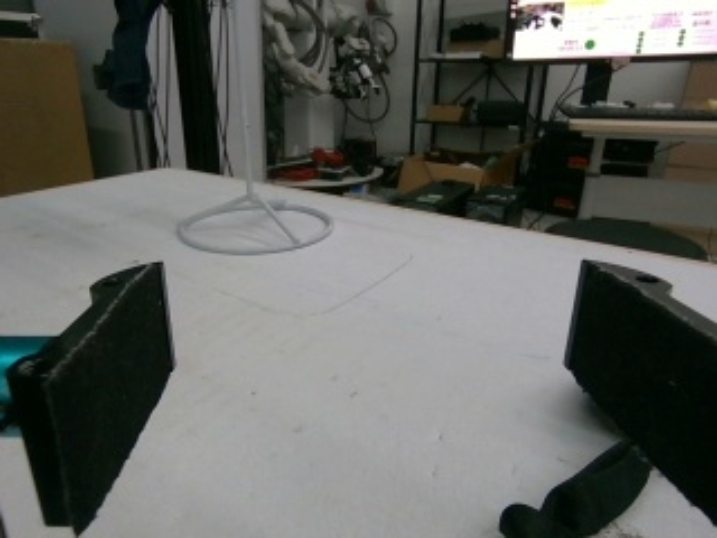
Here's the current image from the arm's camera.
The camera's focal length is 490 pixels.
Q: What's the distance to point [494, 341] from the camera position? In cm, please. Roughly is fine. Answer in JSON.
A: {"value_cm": 26}
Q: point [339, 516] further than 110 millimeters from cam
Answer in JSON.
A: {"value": true}
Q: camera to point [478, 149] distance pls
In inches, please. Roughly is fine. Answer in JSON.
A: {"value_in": 122}
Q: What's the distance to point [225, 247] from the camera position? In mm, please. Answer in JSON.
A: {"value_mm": 376}
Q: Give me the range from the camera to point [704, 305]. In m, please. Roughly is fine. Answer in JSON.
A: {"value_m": 0.31}
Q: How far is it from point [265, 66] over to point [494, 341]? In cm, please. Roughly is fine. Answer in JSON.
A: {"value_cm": 277}
